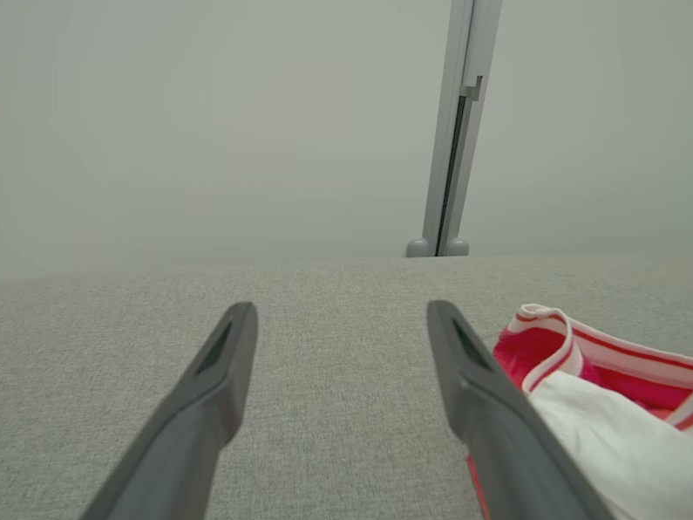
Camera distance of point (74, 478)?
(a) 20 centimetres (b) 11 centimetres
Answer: a
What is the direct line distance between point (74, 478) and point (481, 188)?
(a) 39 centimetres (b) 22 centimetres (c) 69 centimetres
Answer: c
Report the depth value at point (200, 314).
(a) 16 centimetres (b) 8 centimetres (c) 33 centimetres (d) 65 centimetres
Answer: c
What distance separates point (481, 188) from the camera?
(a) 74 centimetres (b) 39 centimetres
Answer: a
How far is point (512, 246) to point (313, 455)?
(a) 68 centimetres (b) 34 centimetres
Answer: a
